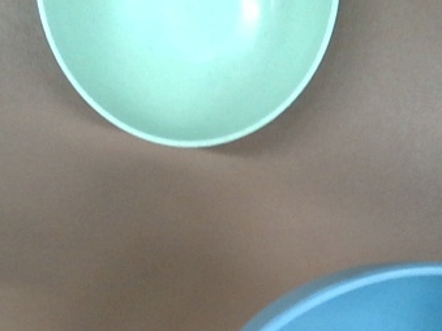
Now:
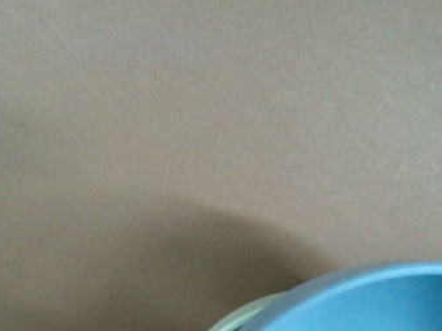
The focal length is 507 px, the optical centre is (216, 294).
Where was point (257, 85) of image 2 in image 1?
out of view
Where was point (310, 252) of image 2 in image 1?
out of view
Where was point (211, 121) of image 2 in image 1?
out of view
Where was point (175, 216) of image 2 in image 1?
out of view
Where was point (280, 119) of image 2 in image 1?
out of view
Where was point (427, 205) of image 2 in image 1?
out of view
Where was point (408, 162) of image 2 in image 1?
out of view
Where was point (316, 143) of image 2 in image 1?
out of view
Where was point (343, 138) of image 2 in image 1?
out of view
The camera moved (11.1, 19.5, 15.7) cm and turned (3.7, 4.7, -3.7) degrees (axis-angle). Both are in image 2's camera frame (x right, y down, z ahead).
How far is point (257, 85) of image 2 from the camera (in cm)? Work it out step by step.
In image 1: out of view, so can't triangulate
Depth by eye: about 21.3 cm
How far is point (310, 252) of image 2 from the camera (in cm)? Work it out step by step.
In image 1: out of view, so can't triangulate
Depth by eye: about 23.6 cm
